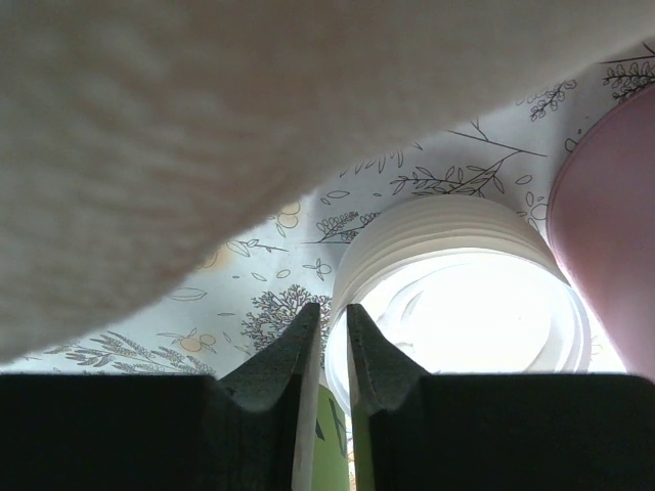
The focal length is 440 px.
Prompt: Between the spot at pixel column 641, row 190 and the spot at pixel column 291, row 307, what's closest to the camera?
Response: spot at pixel column 641, row 190

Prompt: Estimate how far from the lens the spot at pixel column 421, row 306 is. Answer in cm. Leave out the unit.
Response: 15.6

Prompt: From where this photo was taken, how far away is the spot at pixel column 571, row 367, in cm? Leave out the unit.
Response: 15.5

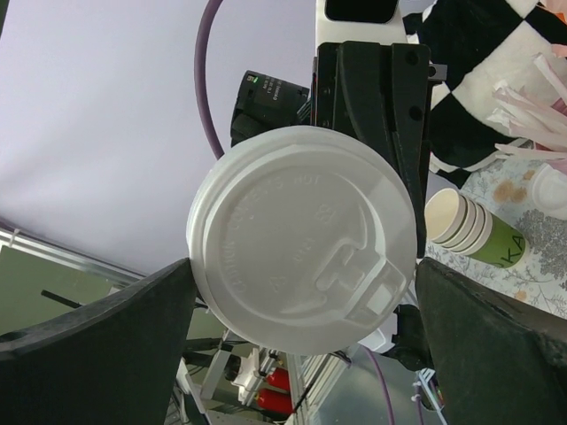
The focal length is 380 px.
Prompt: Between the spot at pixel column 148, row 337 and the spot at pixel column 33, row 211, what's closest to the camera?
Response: spot at pixel column 148, row 337

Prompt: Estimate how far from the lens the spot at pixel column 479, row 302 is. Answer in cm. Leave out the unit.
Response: 9.3

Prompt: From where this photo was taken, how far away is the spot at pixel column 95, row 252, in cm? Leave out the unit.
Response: 85.7

